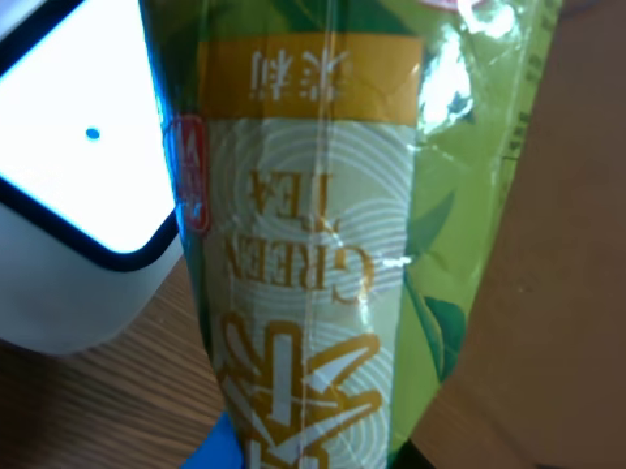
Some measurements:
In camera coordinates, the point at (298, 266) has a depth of 5.6 cm.
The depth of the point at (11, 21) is 11.9 cm.
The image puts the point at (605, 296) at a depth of 32.4 cm.
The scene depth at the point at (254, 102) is 5.5 cm.
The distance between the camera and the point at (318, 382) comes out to 5.8 cm.
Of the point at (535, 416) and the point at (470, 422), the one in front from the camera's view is the point at (470, 422).
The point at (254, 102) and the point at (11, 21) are 11.1 cm apart.
